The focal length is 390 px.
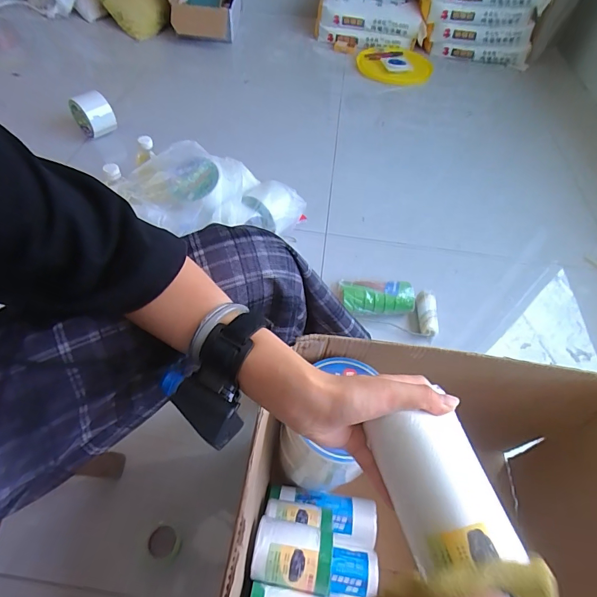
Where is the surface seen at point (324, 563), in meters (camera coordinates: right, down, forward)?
(0.030, 0.311, 0.480)

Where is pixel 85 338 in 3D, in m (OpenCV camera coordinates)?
(-0.199, 0.037, 0.368)

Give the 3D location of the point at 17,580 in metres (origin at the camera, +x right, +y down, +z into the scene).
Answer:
(-0.411, 0.410, 0.593)

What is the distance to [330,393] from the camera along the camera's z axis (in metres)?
0.292

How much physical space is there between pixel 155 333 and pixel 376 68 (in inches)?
71.82

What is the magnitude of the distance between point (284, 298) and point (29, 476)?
0.298m

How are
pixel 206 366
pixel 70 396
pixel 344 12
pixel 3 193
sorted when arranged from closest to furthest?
pixel 3 193 → pixel 206 366 → pixel 70 396 → pixel 344 12

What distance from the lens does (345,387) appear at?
0.296 m

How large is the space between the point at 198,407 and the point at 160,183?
2.262 feet

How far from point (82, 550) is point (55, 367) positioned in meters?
0.453

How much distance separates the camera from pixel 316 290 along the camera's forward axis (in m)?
0.480

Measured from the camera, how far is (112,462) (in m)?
0.666

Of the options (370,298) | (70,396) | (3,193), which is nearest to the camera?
(3,193)

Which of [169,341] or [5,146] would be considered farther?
[169,341]

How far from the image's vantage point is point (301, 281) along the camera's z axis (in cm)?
45.6

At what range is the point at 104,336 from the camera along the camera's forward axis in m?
0.368

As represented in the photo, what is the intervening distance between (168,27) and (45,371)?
192.7 centimetres

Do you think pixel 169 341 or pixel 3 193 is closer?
pixel 3 193

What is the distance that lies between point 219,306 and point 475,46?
2406mm

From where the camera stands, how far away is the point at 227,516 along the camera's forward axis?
1.014 m

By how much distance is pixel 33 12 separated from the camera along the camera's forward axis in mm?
1905

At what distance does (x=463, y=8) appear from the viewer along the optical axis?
1.907m

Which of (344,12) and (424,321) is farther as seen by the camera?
(344,12)
